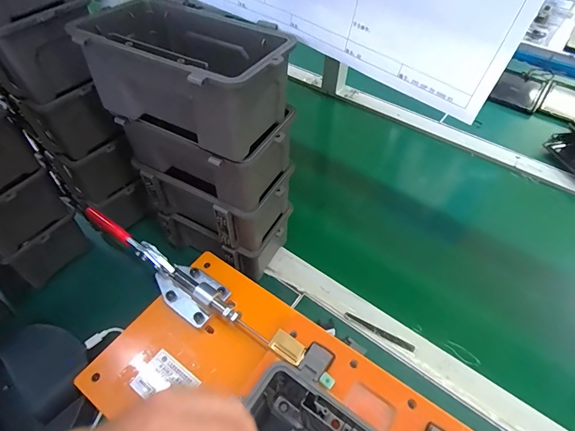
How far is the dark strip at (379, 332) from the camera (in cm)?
45.8
